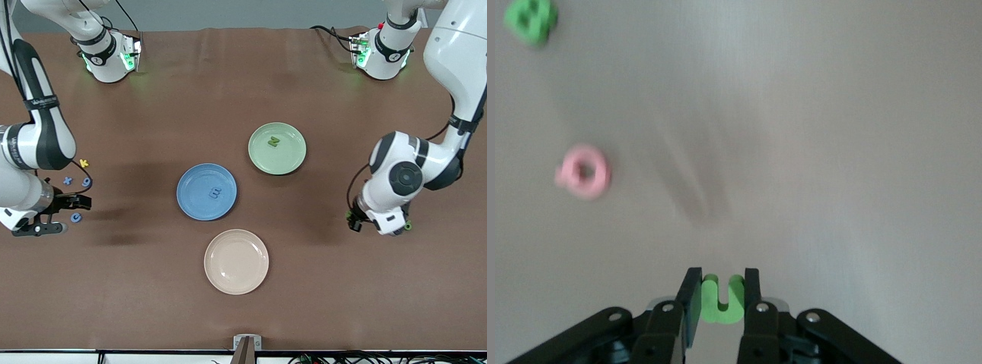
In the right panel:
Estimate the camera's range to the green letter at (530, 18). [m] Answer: Estimated at 0.199 m.
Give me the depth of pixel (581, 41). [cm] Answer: Approximately 20.6 cm.
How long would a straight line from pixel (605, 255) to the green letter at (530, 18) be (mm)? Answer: Around 177 mm, point to point.
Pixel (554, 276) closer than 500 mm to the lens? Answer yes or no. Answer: yes
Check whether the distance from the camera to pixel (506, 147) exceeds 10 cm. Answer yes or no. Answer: yes
